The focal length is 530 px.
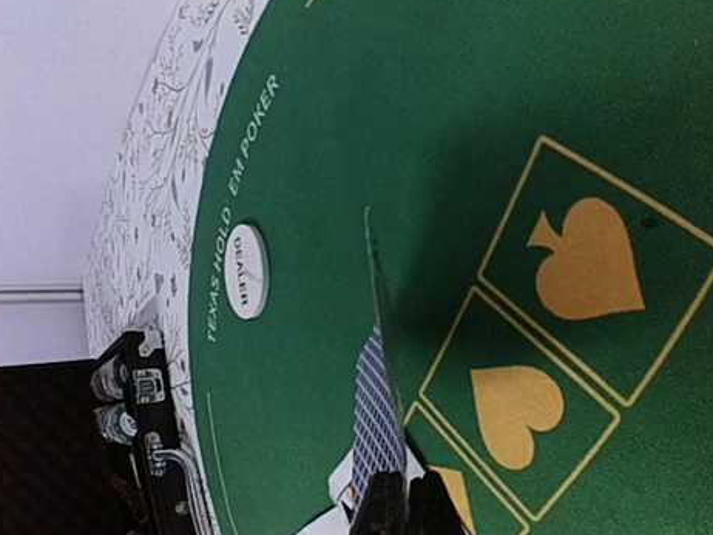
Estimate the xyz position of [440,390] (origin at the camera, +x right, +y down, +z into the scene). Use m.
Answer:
(0.025, 0.037, 0.154)

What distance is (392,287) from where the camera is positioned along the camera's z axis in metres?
0.17

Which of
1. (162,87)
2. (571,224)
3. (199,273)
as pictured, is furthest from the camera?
(162,87)

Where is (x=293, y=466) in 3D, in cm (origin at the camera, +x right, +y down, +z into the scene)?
(-3.0, 9.3, 23.4)

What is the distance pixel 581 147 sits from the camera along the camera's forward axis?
11.3 centimetres

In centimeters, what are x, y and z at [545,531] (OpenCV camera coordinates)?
(4.9, 7.2, 12.3)

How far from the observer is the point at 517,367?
5.16 inches

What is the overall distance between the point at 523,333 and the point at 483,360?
1.6 centimetres

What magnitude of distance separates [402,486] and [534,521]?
0.06 meters

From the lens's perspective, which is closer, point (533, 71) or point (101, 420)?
point (533, 71)

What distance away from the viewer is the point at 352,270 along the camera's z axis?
18.9 cm

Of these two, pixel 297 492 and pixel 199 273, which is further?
pixel 199 273

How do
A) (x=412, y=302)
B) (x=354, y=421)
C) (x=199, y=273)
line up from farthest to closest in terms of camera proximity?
(x=199, y=273) → (x=354, y=421) → (x=412, y=302)

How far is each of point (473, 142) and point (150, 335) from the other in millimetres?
351

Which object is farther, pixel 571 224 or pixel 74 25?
pixel 74 25

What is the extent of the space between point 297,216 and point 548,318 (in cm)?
12.5

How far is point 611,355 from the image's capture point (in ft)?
0.36

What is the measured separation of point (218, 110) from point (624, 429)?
0.921 feet

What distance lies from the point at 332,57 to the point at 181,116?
21.3 centimetres

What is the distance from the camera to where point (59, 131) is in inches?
20.45

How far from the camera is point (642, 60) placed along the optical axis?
98 mm

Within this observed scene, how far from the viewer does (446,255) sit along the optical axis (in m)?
0.15

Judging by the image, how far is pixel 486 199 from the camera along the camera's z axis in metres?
0.14
